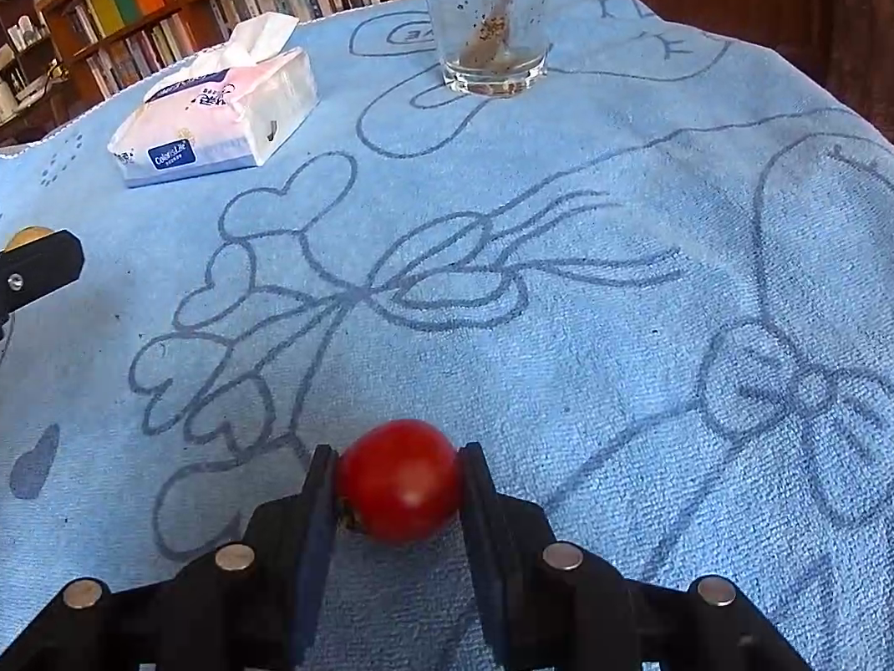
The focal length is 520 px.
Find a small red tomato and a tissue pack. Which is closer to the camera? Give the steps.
Small red tomato: pixel (400, 472), depth ≈ 10.5 cm
Tissue pack: pixel (228, 118), depth ≈ 26.3 cm
Comparison: 10.5 < 26.3
Closer: small red tomato
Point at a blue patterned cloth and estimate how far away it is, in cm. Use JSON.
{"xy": [711, 329], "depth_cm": 13.9}
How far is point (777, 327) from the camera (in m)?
0.128
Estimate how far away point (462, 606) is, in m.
0.109
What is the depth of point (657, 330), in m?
0.146
